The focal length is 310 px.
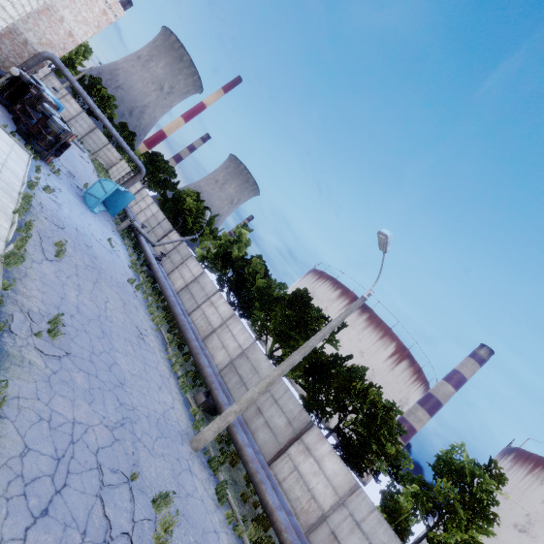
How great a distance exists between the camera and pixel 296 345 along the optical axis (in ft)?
62.9

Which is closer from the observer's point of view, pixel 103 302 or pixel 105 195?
pixel 103 302

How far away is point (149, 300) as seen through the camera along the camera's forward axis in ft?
64.3

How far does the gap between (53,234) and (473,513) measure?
842 inches

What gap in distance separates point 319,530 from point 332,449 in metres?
2.86

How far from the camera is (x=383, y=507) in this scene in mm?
15005

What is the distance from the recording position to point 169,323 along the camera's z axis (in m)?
19.8

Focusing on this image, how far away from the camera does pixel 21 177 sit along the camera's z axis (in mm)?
14784

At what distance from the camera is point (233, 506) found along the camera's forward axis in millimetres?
10989

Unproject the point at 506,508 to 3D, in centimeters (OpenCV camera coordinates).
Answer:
(4354, 4398, 6238)

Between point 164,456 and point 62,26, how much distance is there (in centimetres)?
3307

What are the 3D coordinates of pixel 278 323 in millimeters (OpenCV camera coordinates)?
(369, 3357, 20836)

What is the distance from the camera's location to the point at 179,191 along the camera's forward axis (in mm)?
37146

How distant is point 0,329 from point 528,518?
83953 mm

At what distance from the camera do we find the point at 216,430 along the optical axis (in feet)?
37.8

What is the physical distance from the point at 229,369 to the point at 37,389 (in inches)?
493

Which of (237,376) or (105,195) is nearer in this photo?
(237,376)

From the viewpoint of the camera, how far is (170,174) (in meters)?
49.8

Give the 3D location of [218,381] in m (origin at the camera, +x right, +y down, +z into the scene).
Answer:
(-2.81, 5.59, 16.12)

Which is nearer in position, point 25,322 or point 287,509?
point 25,322

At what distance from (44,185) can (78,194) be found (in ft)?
20.7

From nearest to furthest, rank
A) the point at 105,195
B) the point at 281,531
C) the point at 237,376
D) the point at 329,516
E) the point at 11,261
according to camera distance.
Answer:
1. the point at 11,261
2. the point at 281,531
3. the point at 329,516
4. the point at 237,376
5. the point at 105,195

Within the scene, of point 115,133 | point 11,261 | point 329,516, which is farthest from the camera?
point 115,133
